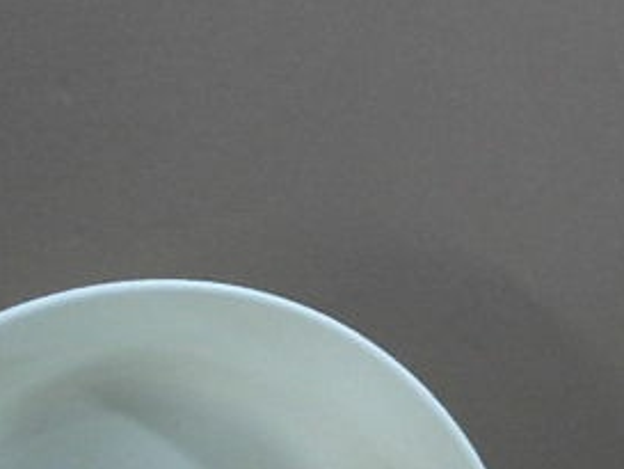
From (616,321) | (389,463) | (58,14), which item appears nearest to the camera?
(389,463)

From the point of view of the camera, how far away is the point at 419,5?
0.247 meters

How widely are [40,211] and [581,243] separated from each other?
0.399 ft

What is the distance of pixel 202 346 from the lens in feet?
0.639

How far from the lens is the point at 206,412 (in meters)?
0.213

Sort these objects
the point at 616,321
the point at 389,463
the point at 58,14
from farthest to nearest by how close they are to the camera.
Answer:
the point at 616,321
the point at 58,14
the point at 389,463

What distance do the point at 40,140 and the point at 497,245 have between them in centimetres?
10.1

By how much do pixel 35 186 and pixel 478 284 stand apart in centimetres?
9.7

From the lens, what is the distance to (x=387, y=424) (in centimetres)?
19.2

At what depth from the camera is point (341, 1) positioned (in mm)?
241

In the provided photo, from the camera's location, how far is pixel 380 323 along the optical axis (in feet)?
0.752

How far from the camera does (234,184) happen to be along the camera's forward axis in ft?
0.742

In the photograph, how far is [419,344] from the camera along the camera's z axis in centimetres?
23.1

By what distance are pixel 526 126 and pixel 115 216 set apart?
9.8 centimetres

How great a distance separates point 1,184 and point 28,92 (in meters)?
0.020

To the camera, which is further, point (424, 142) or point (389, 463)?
point (424, 142)

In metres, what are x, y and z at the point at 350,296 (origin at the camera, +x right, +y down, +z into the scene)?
(0.008, 0.013, 0.229)

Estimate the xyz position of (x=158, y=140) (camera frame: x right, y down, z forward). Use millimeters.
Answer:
(-32, -19, 223)

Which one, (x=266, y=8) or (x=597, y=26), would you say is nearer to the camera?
(x=266, y=8)

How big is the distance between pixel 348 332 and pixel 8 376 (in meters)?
0.060

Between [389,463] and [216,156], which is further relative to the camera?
[216,156]

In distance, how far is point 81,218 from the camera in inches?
8.49

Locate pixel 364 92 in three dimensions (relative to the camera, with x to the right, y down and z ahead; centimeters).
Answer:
(1.2, -3.2, 23.9)
